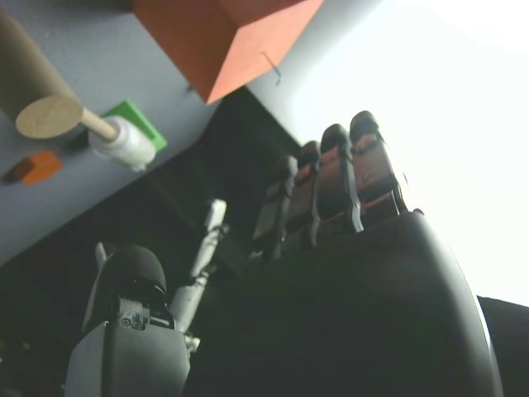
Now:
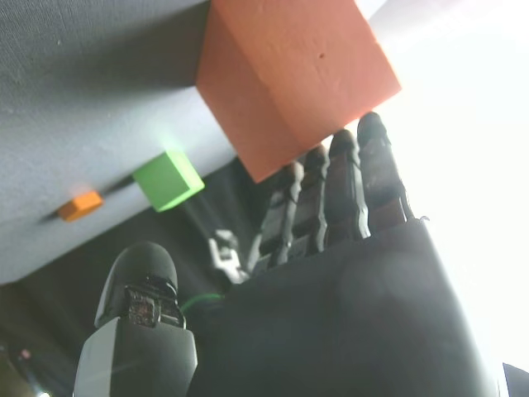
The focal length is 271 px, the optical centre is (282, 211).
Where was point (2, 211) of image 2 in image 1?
out of view
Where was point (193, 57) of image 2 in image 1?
out of view
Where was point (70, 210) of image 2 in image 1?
[26, 169]
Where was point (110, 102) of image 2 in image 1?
[46, 17]
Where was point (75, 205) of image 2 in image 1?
[31, 165]
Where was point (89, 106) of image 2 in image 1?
[25, 19]
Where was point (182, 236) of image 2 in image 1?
[156, 218]
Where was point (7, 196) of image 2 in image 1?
out of view
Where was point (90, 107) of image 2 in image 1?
[26, 20]
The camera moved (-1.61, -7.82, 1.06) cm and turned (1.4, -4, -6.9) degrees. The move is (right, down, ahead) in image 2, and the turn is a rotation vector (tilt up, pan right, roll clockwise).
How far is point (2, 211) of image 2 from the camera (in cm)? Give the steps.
Same point in image 1: out of view, so can't triangulate
Depth ≈ 25.5 cm
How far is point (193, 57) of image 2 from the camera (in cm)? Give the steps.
Same point in image 1: out of view, so can't triangulate
Depth ≈ 21.4 cm
